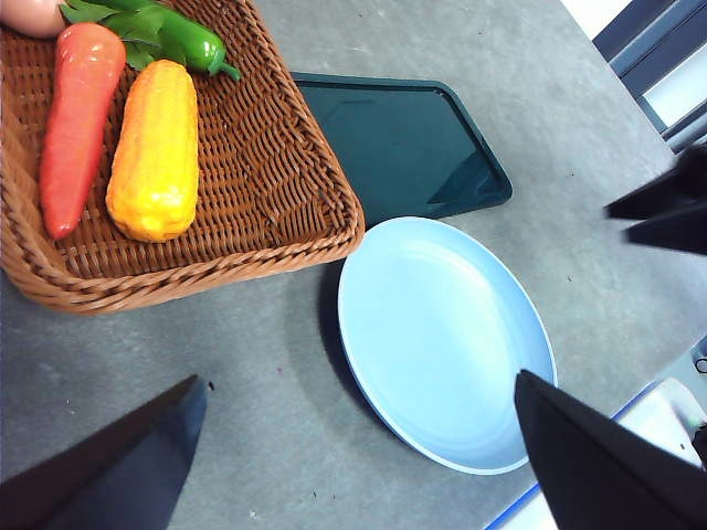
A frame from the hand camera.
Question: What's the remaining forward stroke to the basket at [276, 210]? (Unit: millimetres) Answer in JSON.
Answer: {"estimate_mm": 241}

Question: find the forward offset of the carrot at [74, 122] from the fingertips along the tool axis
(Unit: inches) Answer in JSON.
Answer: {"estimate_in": 7.3}

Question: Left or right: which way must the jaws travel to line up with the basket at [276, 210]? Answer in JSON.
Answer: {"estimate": "left"}

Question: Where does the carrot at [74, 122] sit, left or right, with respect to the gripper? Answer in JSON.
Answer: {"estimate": "left"}

